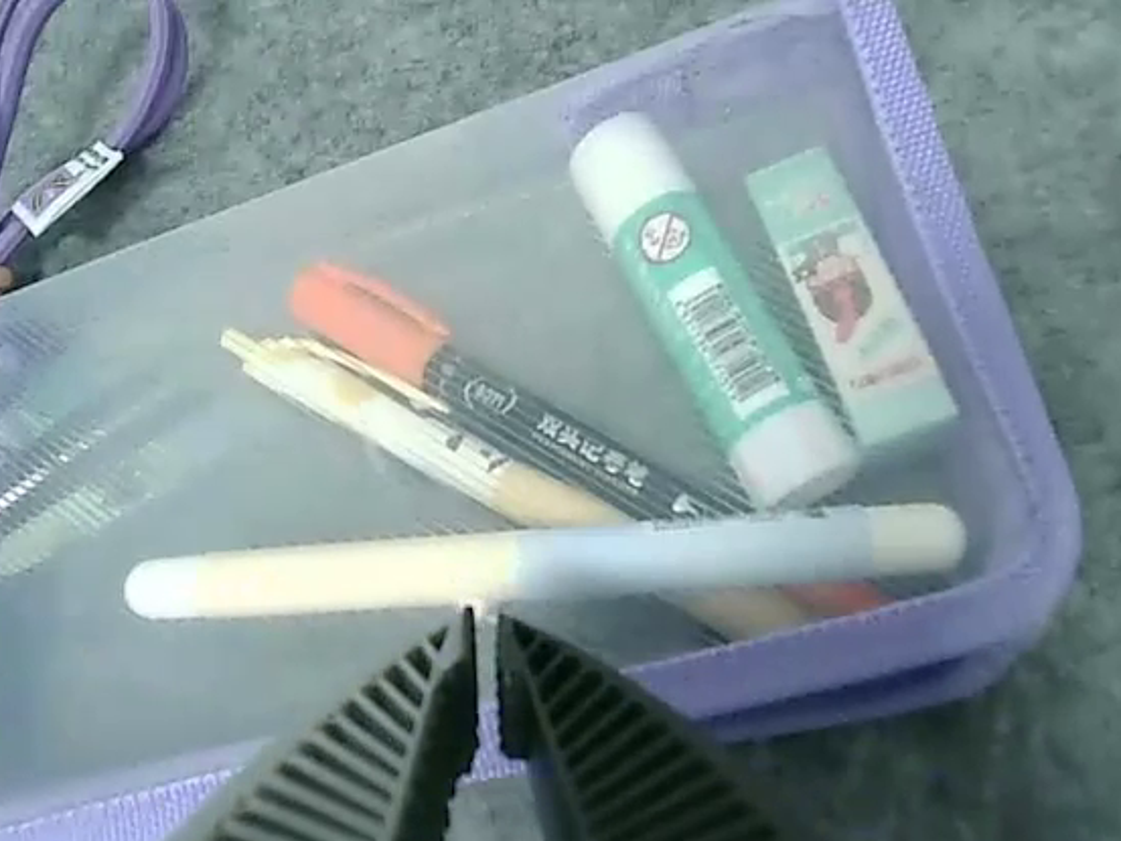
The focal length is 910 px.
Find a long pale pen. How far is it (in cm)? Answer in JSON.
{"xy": [532, 562], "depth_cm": 14.5}
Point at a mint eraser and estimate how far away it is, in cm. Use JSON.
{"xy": [848, 296], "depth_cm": 16.8}
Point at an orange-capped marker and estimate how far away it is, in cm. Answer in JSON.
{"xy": [491, 414], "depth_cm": 18.4}
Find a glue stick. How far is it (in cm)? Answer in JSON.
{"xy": [704, 304], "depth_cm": 16.7}
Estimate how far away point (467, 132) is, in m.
0.214
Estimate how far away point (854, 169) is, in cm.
18.0
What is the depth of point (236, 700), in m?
0.177
